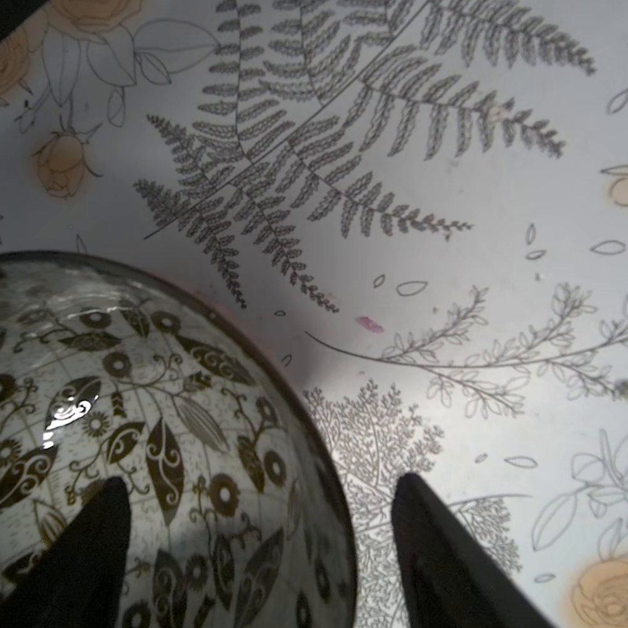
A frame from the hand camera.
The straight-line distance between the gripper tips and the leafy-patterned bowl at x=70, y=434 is 2.8 inches.
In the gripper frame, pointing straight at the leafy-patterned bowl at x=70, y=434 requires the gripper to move down.
